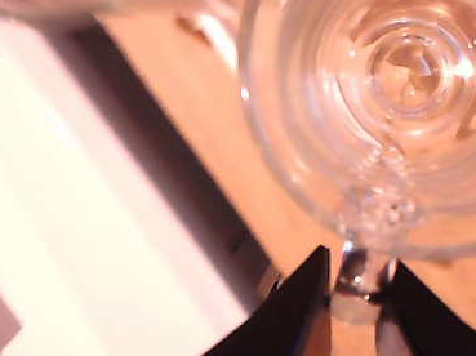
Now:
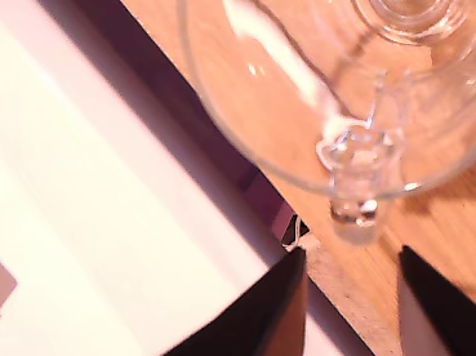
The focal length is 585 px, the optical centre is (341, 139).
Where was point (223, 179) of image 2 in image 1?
[218, 241]
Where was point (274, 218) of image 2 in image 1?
[260, 279]
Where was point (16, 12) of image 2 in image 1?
[54, 88]
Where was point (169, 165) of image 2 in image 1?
[172, 226]
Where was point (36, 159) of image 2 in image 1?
[55, 214]
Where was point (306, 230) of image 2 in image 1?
hidden
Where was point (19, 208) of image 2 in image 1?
[33, 257]
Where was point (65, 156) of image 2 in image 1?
[80, 213]
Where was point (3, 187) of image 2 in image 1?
[21, 238]
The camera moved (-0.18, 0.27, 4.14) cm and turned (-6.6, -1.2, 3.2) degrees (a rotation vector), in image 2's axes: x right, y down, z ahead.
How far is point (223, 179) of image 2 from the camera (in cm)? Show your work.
In image 1: (218, 241)
Lens distortion: small
With the camera's turn undone = (218, 241) rotated by (6.6, 1.2, -3.2) degrees = (236, 179)
Parallax in x = 236 − 223 = 13 px
Pixels from centre = 236 − 341 = -105 px
Depth = (focal length × move right − pixels from centre × move ahead) ÷ parallax = (585 × (-0.18) − (-105) × 4.14) ÷ 13 = (-105.3 − (-434.7)) ÷ 13 = 329.4 ÷ 13 = 25.3 cm
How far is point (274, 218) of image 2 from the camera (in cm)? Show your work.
In image 1: (260, 279)
Lens distortion: small
With the camera's turn undone = (260, 279) rotated by (6.6, 1.2, -3.2) degrees = (280, 213)
Parallax in x = 280 − 274 = 6 px, too small to triangulate
Depth ≈ 26.3 cm
